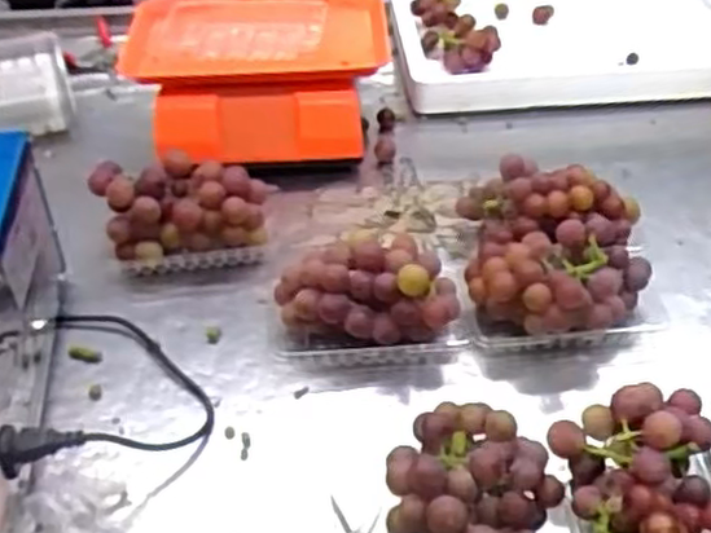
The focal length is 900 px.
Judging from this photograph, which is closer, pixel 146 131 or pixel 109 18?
pixel 146 131

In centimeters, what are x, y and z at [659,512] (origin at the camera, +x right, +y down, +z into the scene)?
(20.0, 16.2, 57.8)

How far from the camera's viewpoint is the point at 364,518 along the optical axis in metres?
0.68

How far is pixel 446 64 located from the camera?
119.0 centimetres

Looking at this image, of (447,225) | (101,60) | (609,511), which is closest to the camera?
(609,511)

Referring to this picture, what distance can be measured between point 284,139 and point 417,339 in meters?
0.34

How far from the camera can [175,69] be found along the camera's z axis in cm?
103.6

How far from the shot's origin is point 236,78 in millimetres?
1003

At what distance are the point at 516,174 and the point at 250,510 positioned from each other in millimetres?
403

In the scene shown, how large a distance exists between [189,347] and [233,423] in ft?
0.35

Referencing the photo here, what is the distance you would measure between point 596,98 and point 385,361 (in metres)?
0.52

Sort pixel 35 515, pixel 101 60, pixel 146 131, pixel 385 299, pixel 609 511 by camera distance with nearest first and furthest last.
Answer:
pixel 609 511
pixel 35 515
pixel 385 299
pixel 146 131
pixel 101 60

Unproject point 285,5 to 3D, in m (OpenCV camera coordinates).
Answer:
(-0.081, -0.304, 1.073)

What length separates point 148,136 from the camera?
111.8cm

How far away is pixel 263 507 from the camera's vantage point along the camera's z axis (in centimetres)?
69.2

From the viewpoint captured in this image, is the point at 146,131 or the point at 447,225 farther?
the point at 146,131

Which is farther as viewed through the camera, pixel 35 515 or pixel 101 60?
pixel 101 60

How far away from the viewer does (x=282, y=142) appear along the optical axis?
1024mm

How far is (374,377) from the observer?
2.589 ft

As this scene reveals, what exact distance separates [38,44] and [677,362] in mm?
921

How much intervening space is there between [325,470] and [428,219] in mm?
347

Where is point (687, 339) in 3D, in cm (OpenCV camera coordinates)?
(30.7, 6.8, 81.9)

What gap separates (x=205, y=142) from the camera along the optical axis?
1.02 metres
